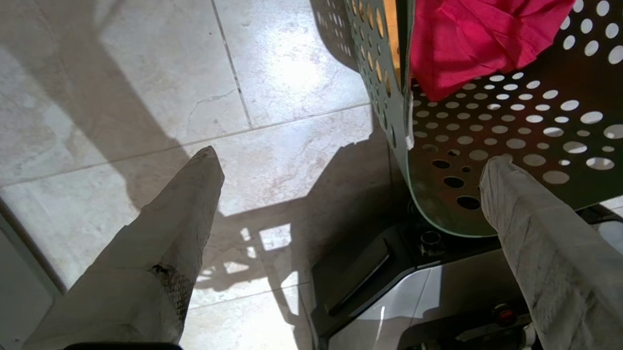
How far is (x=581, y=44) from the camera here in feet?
1.29

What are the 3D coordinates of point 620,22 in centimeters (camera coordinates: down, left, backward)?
(-15.0, -30.3, -35.1)

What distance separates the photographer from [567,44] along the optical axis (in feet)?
1.33

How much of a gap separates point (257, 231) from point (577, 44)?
55.1cm

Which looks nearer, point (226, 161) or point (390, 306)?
point (390, 306)

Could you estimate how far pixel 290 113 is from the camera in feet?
1.97

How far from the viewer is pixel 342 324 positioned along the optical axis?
44.2 centimetres

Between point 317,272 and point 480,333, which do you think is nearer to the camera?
point 480,333

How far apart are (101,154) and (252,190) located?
0.803 feet

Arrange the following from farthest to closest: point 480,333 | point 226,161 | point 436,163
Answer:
1. point 226,161
2. point 480,333
3. point 436,163

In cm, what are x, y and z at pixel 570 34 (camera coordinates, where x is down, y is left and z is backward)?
(-16.0, -29.4, -40.7)

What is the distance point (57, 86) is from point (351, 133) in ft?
1.47

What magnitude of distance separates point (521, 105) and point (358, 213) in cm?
35.9

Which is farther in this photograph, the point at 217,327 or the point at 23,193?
the point at 217,327

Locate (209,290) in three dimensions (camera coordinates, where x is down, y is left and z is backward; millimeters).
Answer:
(234, 207, -726)

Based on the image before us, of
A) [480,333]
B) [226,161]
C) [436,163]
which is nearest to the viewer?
[436,163]

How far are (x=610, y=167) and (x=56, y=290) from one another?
2.772 ft

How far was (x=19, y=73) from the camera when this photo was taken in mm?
518

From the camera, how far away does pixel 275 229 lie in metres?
0.69

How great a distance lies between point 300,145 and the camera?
626 millimetres

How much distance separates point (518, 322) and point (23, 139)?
2.498ft

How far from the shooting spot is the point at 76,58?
0.52 metres

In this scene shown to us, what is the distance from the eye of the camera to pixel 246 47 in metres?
0.55
